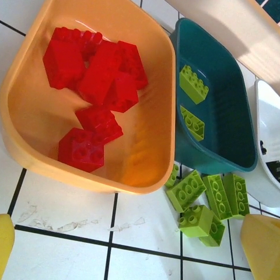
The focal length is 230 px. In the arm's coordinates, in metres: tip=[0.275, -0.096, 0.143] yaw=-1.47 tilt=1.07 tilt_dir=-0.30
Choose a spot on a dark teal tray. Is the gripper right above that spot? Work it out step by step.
Dark teal tray: pixel (229, 137)
Spot straight below the gripper: (33, 242)
Error right in the image ≈ 0.277 m
Error up in the image ≈ 0.167 m
Image right, in the arm's axes = (cos(yaw), sin(yaw)) = (cos(-1.47), sin(-1.47)) = (0.101, -0.995)
Image up, in the arm's axes = (-sin(yaw), cos(yaw)) = (0.995, 0.101)
Move = error right × image right + error up × image up = 0.277 × (0.101, -0.995) + 0.167 × (0.995, 0.101) = (0.194, -0.259) m
Target = tip + move = (0.275, -0.096) + (0.194, -0.259) = (0.469, -0.355) m
Distance to move = √(0.194² + (-0.259)²) = 0.324 m
Lined up (within 0.02 m)? 0.324 ≥ 0.02, so no
